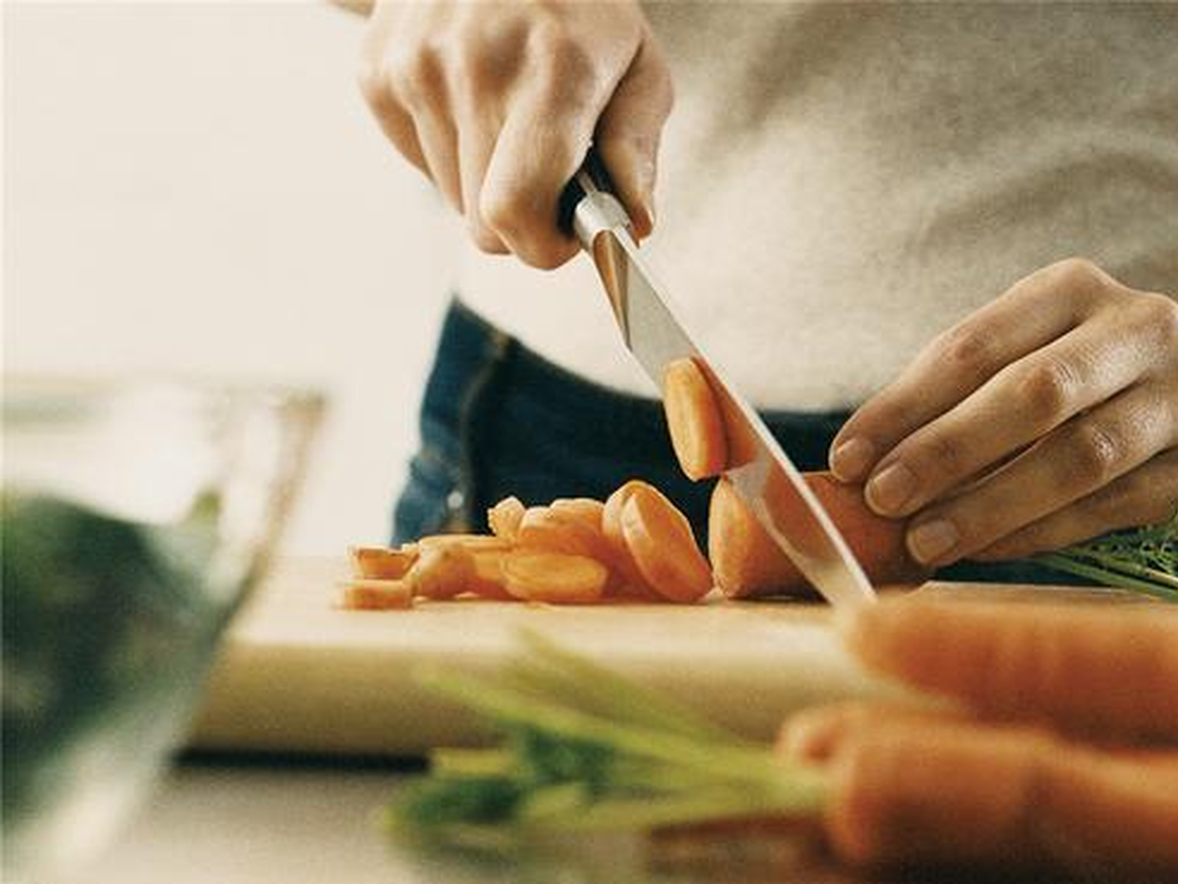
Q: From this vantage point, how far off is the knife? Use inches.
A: 39.0
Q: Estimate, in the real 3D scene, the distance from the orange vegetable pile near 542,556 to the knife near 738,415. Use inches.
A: 3.9
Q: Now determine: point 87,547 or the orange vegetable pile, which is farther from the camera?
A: orange vegetable pile
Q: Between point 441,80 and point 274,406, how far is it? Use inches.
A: 19.7
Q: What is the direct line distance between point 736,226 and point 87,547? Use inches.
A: 28.6
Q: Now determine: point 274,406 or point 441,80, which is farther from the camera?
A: point 441,80
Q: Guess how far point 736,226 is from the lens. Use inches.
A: 51.6
